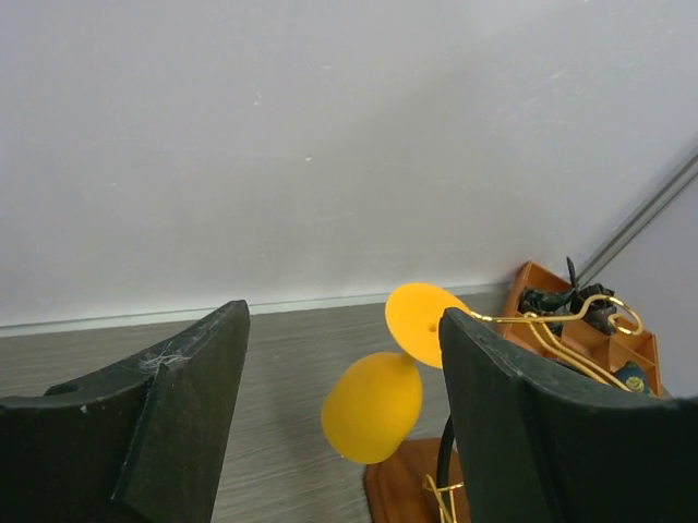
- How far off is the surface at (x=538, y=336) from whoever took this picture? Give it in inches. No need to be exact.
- 27 in
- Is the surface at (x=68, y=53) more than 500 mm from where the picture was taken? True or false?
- false
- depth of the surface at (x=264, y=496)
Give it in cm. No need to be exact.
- 43 cm
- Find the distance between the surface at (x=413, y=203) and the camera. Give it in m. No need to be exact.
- 0.58 m
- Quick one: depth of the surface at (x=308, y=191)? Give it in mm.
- 502 mm
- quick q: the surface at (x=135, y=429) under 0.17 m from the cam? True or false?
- true
